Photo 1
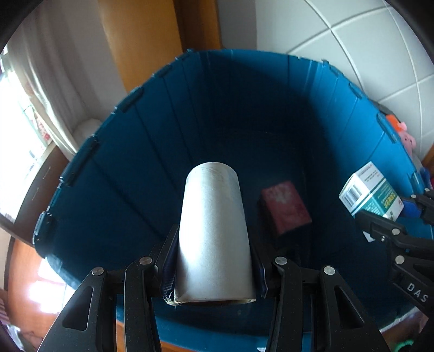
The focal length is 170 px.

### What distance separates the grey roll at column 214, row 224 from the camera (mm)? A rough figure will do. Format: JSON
{"estimate_mm": 95}

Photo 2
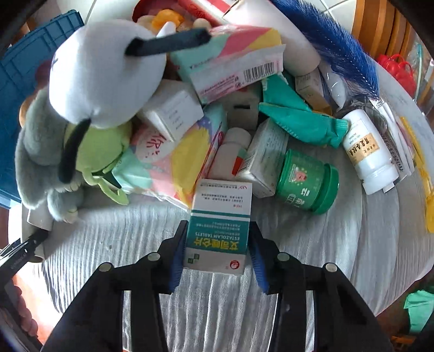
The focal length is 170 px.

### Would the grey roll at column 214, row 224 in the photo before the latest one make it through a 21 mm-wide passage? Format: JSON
{"estimate": false}

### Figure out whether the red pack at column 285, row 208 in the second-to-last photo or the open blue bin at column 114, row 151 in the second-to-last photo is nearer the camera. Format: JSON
{"estimate": "open blue bin"}

